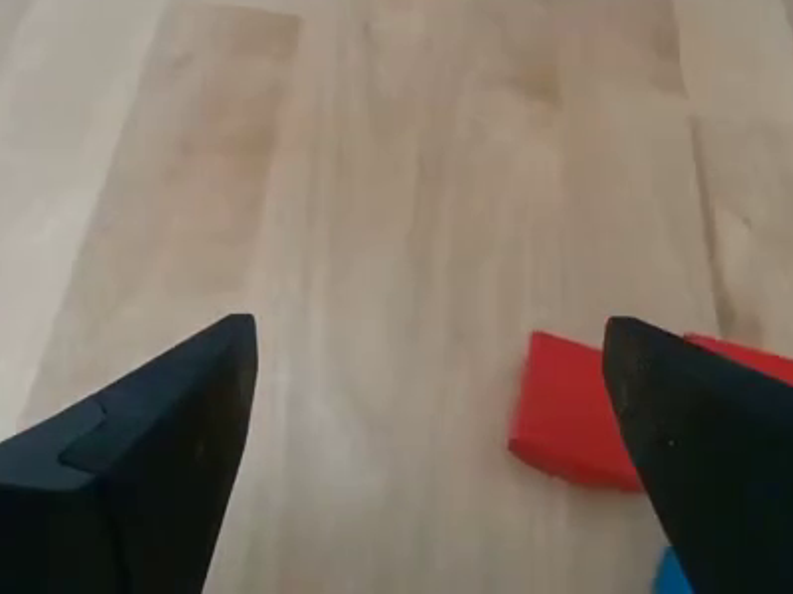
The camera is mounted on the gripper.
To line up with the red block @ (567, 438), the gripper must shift right.
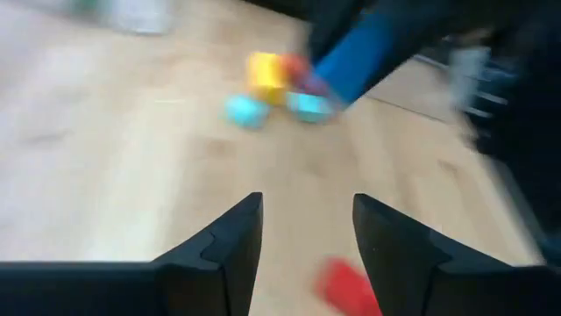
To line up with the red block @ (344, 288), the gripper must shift right.
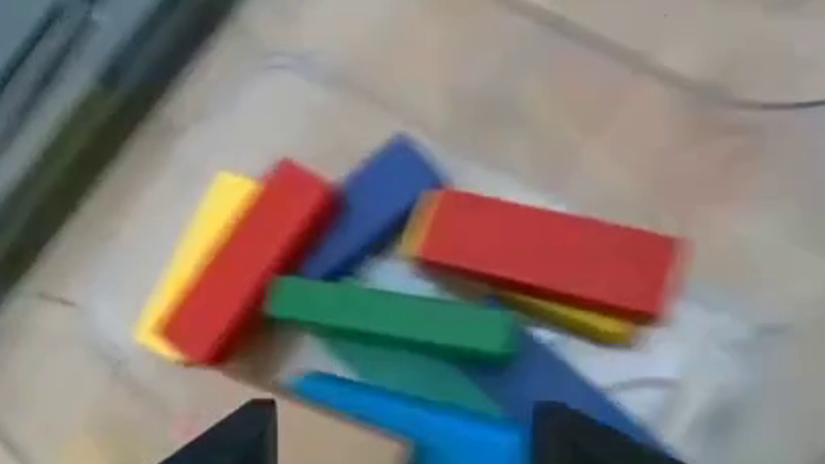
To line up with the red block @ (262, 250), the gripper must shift left.
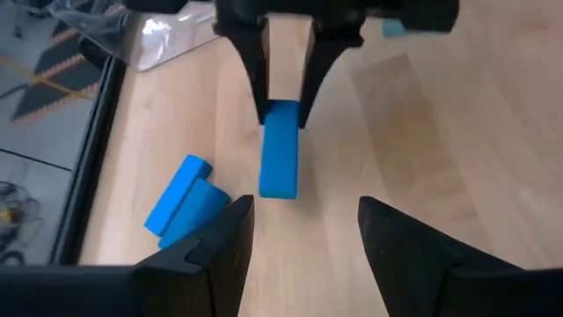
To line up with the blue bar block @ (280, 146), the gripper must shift left.
